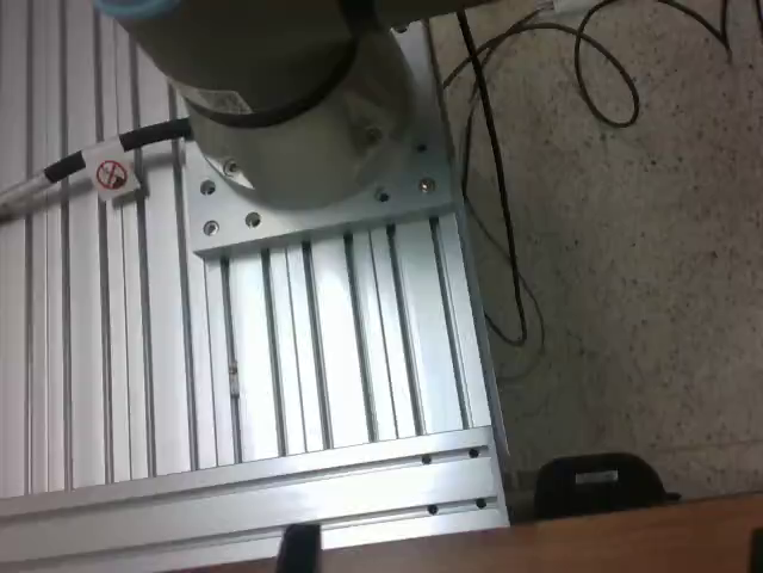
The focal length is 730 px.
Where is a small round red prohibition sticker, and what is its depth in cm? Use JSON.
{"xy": [110, 173], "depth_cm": 53.0}
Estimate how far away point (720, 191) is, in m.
1.25
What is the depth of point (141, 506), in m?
0.48
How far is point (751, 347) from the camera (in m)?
1.18
